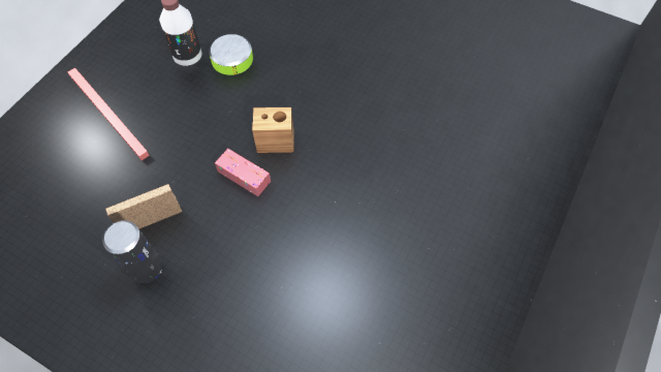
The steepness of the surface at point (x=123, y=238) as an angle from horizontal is 0°.
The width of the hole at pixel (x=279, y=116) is 2.4 cm.
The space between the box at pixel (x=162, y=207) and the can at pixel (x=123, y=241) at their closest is 5.0 cm.
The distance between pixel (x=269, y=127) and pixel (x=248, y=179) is 9.7 cm.
